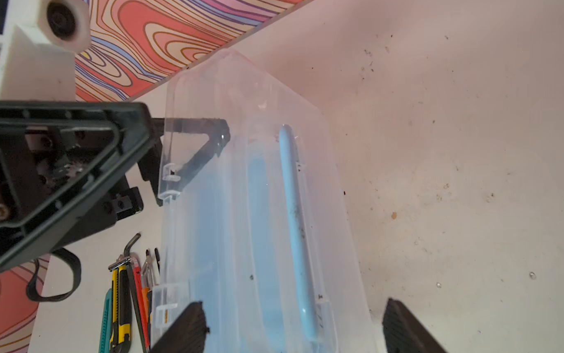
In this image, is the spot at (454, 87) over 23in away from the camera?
Nope
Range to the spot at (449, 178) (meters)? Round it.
0.30m
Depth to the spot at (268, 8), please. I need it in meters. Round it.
0.54m
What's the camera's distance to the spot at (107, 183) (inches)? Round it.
5in
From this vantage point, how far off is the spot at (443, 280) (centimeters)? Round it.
28cm
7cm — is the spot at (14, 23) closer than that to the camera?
Nope
